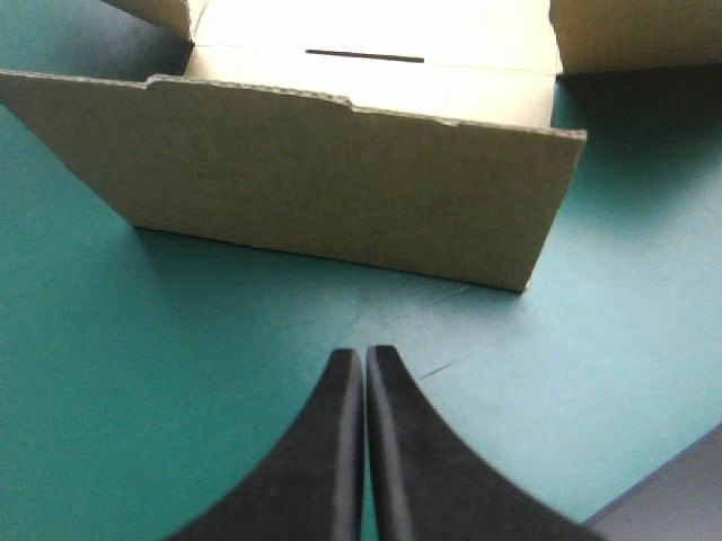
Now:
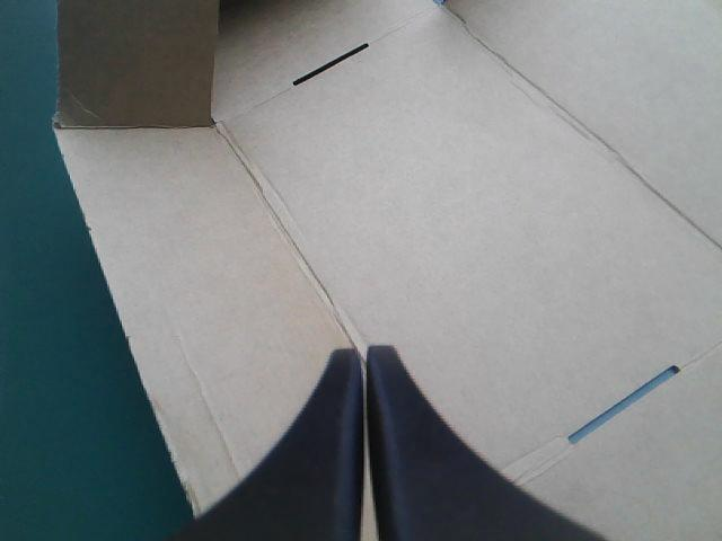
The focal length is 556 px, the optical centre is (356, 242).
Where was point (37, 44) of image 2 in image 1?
out of view
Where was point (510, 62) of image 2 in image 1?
out of view
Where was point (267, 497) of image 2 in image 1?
on the gripper
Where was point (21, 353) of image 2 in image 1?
out of view
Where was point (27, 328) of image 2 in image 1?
out of view
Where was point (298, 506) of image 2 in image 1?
on the gripper
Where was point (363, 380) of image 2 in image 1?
on the gripper
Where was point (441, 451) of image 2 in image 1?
on the gripper
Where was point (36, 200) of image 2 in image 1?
out of view
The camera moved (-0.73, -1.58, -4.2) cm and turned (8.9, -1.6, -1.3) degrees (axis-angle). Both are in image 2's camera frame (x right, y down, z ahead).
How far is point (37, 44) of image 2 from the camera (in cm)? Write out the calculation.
Match in image 1: out of view, so can't triangulate
Estimated depth ≈ 41.9 cm
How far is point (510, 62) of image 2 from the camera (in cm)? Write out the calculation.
Match in image 1: out of view, so can't triangulate
Estimated depth ≈ 34.5 cm
